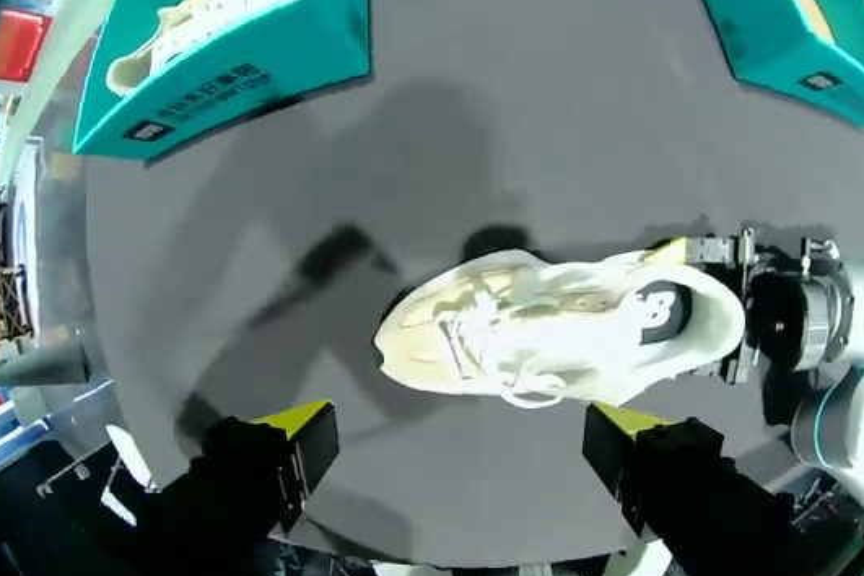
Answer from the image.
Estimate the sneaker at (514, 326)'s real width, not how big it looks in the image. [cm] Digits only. 10
